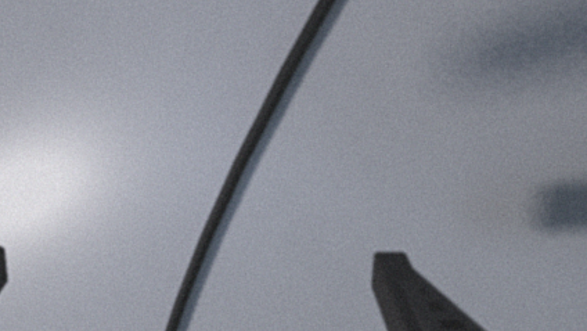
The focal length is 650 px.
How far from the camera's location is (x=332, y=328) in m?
0.179

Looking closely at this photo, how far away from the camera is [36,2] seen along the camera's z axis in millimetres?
189

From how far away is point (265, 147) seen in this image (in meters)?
0.171

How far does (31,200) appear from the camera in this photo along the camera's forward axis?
217 millimetres

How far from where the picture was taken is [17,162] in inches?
8.44

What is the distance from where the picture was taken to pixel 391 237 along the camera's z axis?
163mm

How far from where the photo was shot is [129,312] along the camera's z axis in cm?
21.2

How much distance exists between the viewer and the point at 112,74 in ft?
0.607

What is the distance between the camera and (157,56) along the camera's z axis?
177 mm
